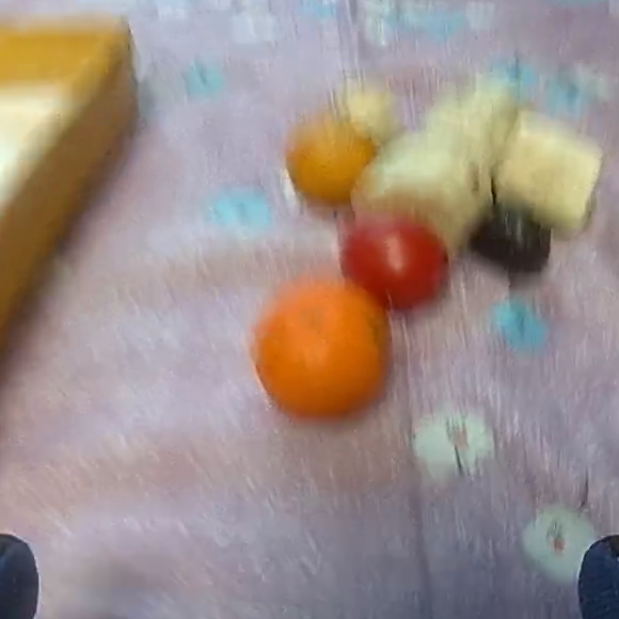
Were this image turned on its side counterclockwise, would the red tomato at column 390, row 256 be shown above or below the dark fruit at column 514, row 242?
below
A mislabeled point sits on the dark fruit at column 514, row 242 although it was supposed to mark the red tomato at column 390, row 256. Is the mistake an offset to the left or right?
right
